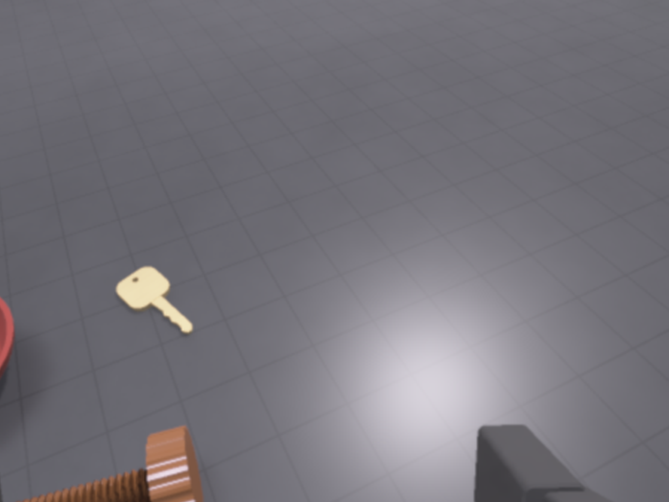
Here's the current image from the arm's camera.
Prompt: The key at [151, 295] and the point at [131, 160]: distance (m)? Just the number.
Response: 0.140

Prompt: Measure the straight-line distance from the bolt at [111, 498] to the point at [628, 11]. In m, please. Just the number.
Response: 0.633

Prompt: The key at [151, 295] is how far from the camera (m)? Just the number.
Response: 0.274

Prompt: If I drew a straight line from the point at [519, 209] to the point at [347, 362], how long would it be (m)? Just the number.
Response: 0.163

